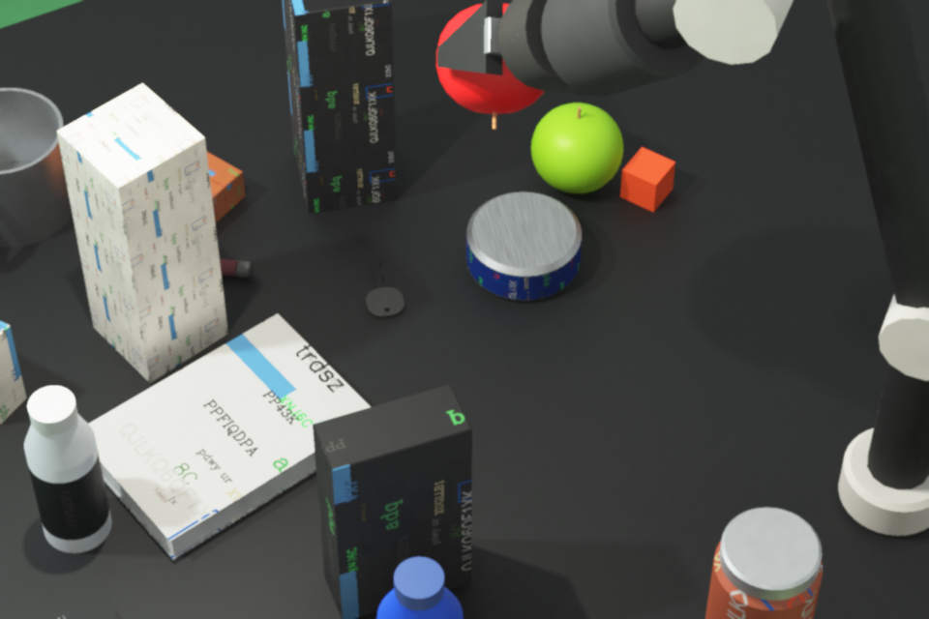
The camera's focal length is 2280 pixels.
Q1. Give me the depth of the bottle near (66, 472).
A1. 1.46 metres

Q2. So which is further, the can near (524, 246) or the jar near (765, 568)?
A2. the can

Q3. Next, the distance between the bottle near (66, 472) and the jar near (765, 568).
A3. 0.45 metres

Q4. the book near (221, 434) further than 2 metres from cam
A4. no

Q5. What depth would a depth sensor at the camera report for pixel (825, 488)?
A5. 1.57 metres

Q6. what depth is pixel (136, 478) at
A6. 1.54 metres

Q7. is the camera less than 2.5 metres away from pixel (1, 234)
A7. yes

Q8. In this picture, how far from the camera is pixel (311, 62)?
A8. 1.62 metres

